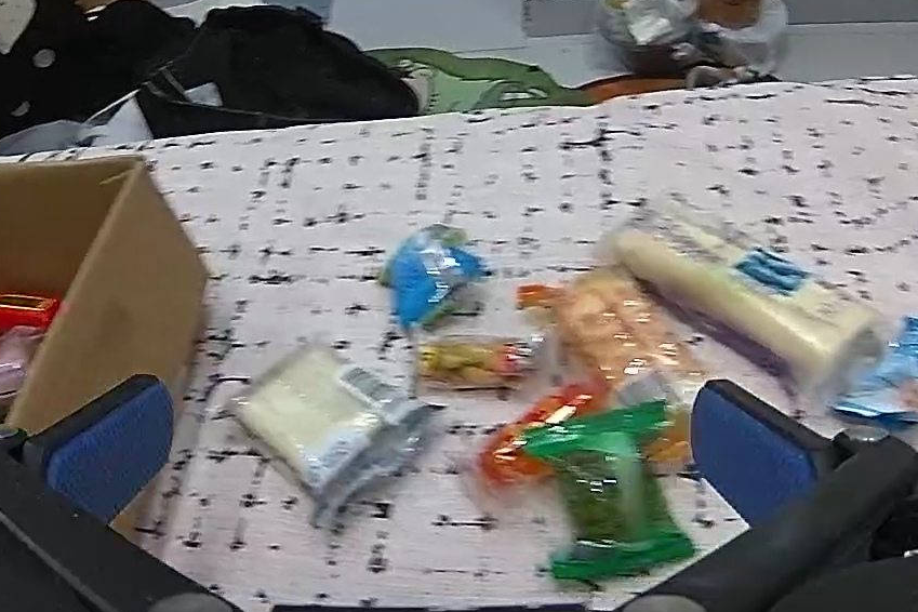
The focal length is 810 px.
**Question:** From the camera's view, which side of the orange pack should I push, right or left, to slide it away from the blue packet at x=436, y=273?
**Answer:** left

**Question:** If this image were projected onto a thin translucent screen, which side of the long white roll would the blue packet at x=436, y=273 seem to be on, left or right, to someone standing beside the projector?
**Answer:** left

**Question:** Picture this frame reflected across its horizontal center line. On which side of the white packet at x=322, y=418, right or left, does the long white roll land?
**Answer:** right

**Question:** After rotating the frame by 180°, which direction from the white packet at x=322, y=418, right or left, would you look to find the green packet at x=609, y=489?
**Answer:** left

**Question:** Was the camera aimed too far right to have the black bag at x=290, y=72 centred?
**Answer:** yes

